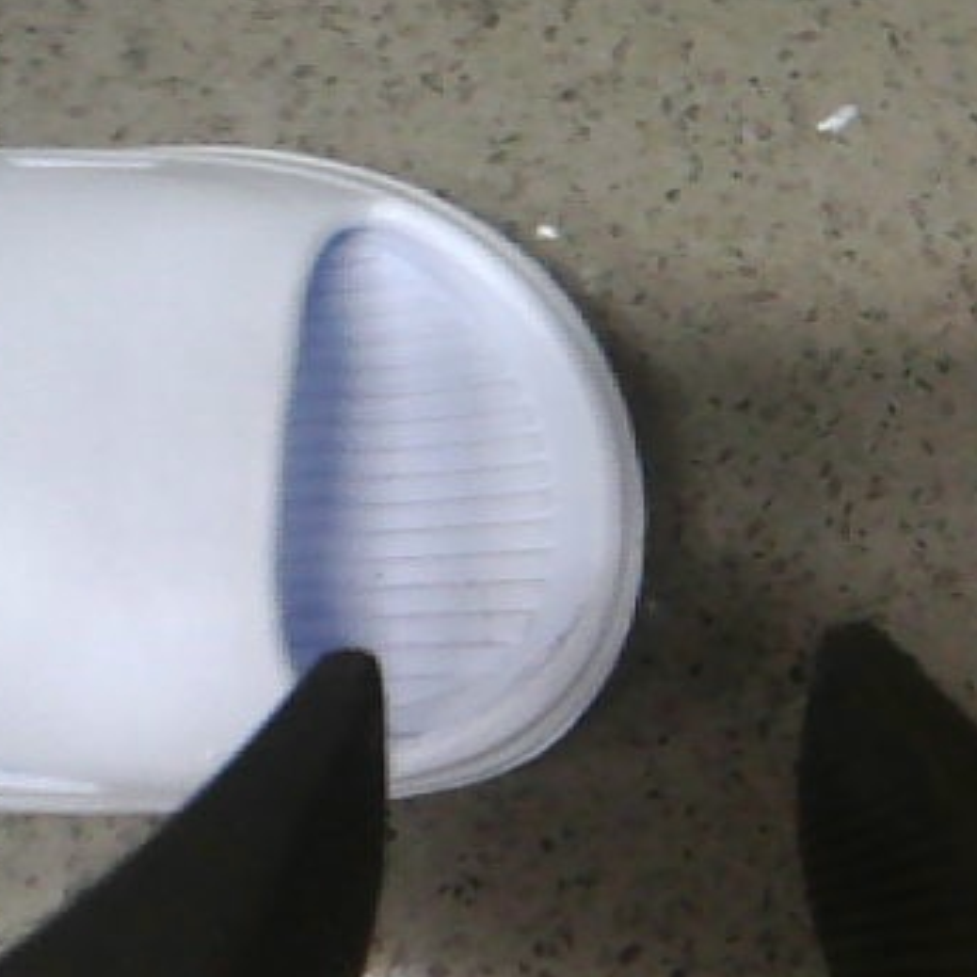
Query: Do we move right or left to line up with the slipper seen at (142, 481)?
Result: Left
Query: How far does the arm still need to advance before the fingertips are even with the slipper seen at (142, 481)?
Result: ~62 mm
